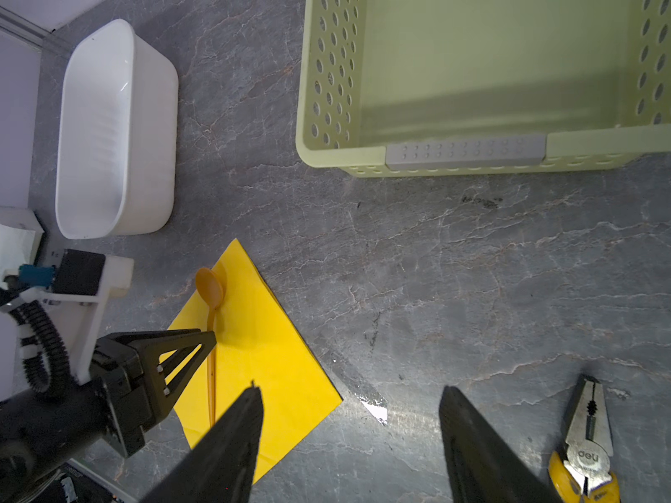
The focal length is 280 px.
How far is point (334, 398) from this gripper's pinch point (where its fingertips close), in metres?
0.19

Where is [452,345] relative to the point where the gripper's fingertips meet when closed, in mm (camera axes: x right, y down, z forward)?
(88, 21, 124)

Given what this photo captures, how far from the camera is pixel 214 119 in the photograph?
354mm

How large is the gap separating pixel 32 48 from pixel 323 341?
86.6 cm

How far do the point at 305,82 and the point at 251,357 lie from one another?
0.26 m

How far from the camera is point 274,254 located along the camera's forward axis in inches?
11.98

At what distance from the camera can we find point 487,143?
0.451 ft

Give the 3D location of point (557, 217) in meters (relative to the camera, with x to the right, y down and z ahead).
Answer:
(0.156, -0.022, 0.190)

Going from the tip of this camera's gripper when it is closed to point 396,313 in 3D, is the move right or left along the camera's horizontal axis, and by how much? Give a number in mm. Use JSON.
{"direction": "right", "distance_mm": 49}

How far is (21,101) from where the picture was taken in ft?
1.97

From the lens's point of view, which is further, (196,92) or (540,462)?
(196,92)

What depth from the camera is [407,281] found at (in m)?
0.24

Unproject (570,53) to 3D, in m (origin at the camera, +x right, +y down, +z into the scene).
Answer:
(0.164, -0.130, 0.185)

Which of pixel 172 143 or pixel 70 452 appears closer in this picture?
pixel 70 452

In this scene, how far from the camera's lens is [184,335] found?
0.933 ft

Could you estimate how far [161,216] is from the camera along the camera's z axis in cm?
36.8

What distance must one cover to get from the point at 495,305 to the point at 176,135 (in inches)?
16.40

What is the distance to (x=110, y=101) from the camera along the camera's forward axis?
435mm

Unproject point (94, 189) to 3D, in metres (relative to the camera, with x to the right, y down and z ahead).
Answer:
(-0.345, -0.084, 0.424)

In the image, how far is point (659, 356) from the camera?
0.540 feet

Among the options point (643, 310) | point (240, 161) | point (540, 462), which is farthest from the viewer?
point (240, 161)

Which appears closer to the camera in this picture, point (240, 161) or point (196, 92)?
point (240, 161)

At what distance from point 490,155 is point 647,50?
12.3 cm

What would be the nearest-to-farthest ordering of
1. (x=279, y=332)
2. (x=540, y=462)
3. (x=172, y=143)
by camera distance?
(x=540, y=462), (x=279, y=332), (x=172, y=143)

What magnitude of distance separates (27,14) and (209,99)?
574 millimetres

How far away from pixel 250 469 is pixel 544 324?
0.661ft

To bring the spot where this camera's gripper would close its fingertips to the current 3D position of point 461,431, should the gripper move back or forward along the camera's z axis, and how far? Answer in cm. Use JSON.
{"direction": "back", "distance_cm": 2.6}
